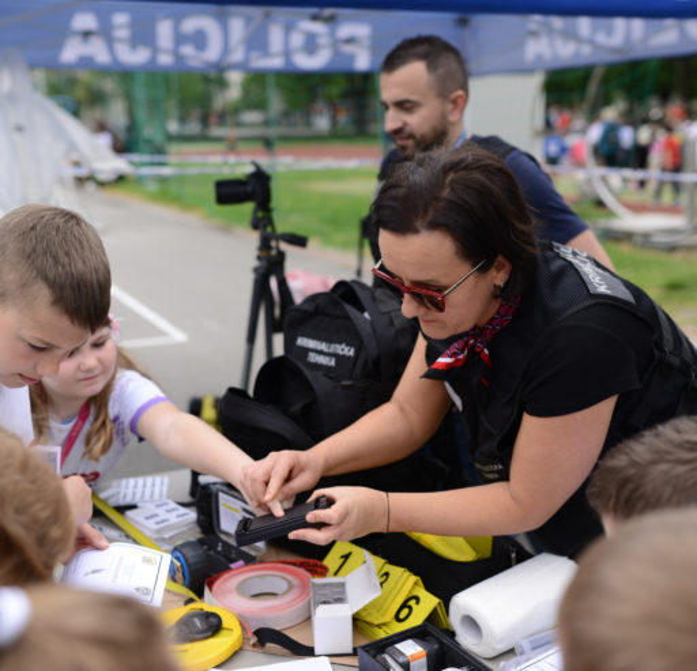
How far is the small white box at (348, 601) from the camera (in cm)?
146.5
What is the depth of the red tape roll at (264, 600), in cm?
156.2
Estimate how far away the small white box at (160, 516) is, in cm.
197.0
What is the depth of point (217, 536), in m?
1.775
